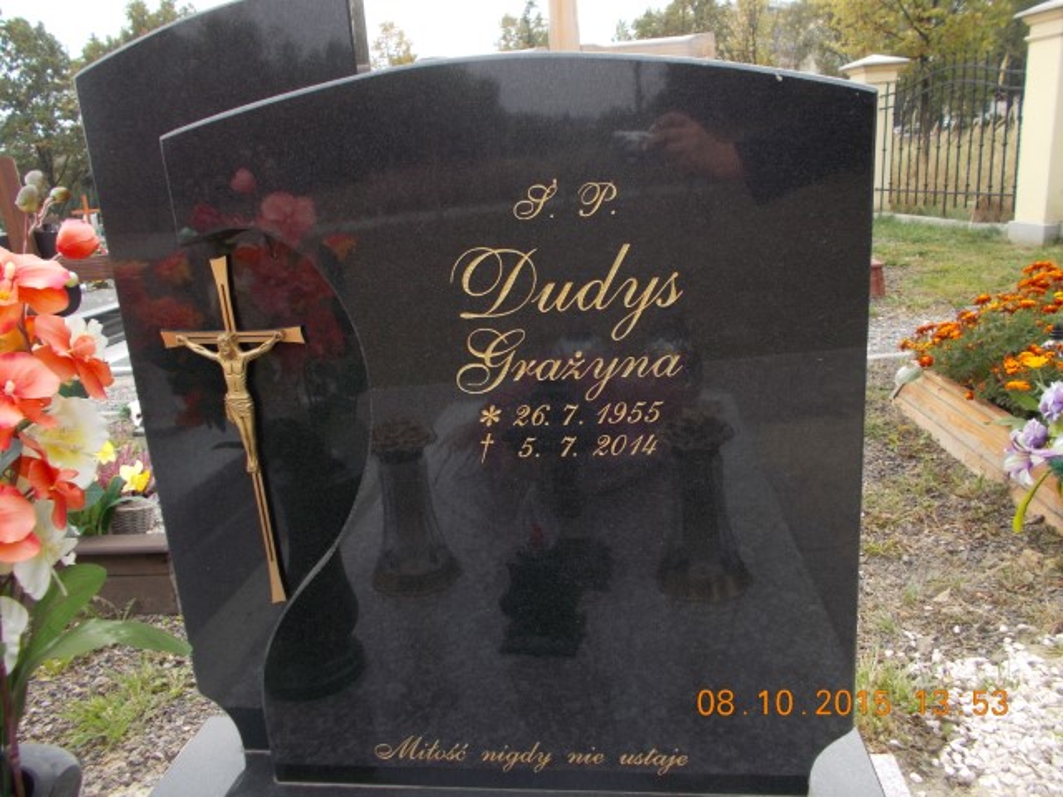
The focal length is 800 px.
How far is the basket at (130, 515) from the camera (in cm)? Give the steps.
Edge pixels: (111, 515), (157, 515)
Real span: about 14.0 cm
Span in the image = 157 - 111 = 46 px
Depth = focal length * real span / span in the image = 800 * 14.0 / 46 = 243.5 cm
